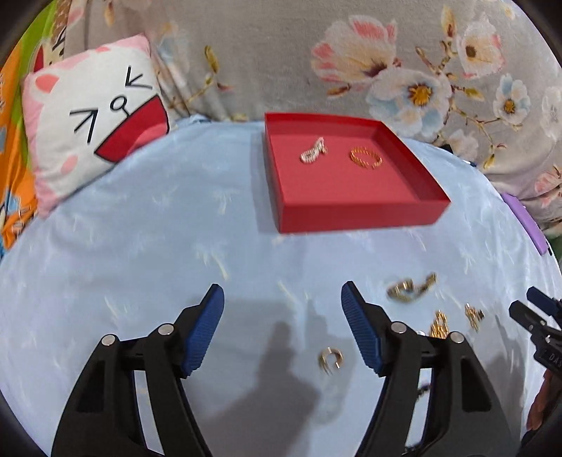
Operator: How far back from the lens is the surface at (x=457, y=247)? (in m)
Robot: 0.24
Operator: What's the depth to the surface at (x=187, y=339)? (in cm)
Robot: 7
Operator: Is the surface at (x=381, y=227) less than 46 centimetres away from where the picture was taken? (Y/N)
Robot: Y.
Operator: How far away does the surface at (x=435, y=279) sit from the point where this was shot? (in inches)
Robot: 8
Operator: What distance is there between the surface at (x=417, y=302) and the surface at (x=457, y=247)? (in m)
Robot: 0.14
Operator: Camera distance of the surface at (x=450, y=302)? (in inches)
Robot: 7
